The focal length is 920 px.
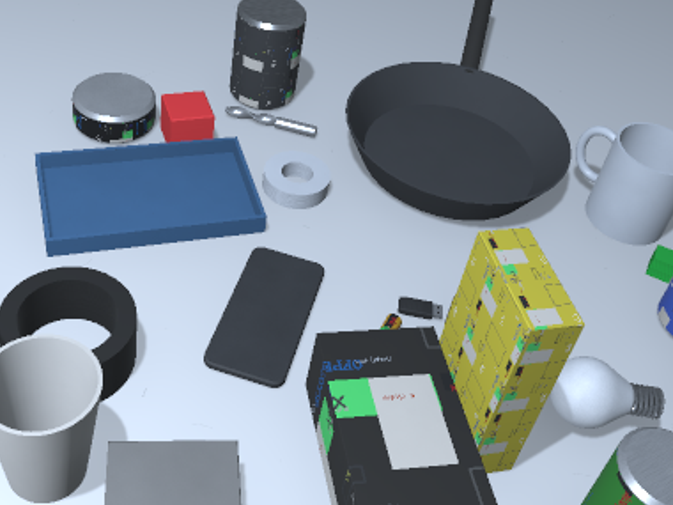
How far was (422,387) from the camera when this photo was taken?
2.268ft

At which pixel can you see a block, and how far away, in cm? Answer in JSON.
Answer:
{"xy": [172, 491], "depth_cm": 62.6}

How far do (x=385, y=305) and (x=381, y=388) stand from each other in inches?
6.22

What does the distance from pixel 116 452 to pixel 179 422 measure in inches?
3.23

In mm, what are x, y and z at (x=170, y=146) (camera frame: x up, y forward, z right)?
(106, 913, -166)

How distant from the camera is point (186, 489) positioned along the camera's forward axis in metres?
0.629

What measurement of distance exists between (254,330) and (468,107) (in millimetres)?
426

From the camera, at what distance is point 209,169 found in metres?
0.920

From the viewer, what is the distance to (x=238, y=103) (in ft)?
3.311

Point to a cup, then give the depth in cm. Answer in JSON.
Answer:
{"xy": [38, 401], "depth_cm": 66.0}

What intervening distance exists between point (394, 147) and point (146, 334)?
361 mm

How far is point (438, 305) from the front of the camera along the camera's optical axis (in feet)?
2.740

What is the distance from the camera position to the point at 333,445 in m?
0.673

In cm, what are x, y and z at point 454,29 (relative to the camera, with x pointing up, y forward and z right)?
(29.2, 119.3, 15.4)

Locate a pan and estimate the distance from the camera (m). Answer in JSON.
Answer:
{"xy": [457, 133], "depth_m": 1.025}

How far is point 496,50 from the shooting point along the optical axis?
46.13 inches

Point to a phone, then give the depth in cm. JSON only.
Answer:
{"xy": [264, 318], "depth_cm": 79.0}

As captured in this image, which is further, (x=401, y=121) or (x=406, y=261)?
(x=401, y=121)

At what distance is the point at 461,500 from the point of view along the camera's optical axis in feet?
2.070
